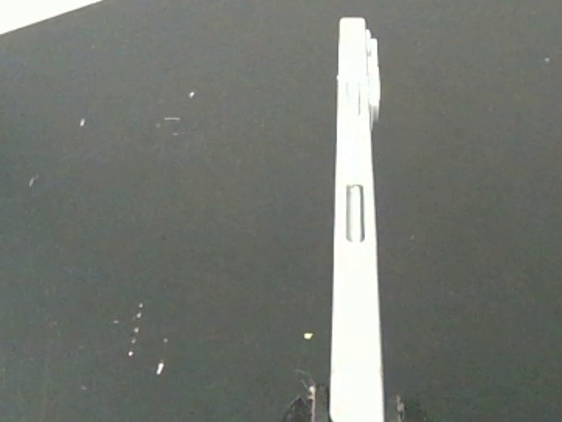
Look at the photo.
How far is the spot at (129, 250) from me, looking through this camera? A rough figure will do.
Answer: 349 mm.
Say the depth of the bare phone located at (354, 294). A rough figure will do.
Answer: 96 mm.
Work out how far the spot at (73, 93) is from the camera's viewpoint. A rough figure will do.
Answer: 484 mm.
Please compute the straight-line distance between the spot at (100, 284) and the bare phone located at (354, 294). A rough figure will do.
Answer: 268 mm.
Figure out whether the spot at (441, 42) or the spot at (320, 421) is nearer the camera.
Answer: The spot at (320, 421).
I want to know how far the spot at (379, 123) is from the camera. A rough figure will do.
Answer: 342 mm.
